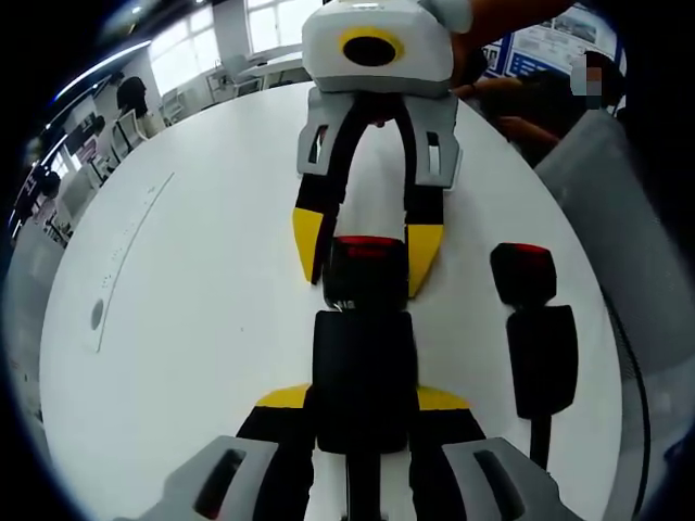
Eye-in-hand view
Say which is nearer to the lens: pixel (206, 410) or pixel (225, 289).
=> Pixel (206, 410).
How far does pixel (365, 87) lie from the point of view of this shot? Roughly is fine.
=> 103 millimetres.
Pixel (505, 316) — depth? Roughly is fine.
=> 144 millimetres.
